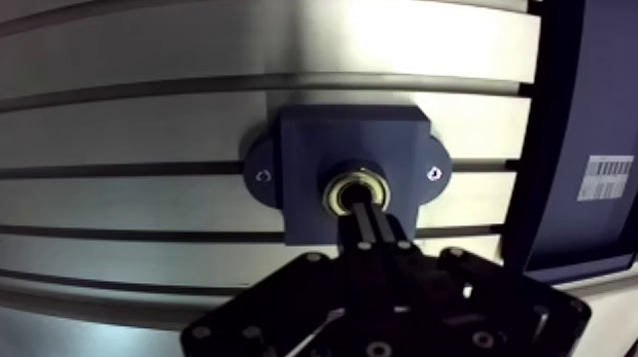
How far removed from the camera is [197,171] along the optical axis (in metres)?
0.227

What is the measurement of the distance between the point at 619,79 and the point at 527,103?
0.252 ft

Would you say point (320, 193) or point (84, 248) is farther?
point (84, 248)

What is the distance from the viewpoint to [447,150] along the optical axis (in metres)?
0.216

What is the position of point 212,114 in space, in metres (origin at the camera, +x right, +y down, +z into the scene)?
(-0.058, -0.035, 0.208)

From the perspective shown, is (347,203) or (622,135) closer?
(347,203)

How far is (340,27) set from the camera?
18.9 centimetres

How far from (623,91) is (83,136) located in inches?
13.73

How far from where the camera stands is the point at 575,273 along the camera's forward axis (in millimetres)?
246

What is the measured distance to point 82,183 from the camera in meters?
0.224

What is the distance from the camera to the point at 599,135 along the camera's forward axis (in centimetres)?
21.7

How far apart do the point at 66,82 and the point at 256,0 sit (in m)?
0.121

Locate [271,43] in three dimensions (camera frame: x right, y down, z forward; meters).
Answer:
(-0.024, -0.068, 0.191)

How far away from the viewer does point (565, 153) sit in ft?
0.731

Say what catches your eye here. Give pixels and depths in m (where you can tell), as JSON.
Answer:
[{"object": "dark blue block-shaped plastic housing", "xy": [315, 138], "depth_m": 0.191}, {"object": "brass-coloured ring bearing", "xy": [356, 175]}, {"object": "white barcode label", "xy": [605, 177], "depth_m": 0.233}, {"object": "dark blue shallow rectangular tray", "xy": [603, 107], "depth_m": 0.208}, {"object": "slotted aluminium counter", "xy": [119, 117], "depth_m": 0.205}]

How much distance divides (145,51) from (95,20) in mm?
36

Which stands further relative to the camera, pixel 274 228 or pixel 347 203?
pixel 274 228

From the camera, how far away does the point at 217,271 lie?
26.1cm
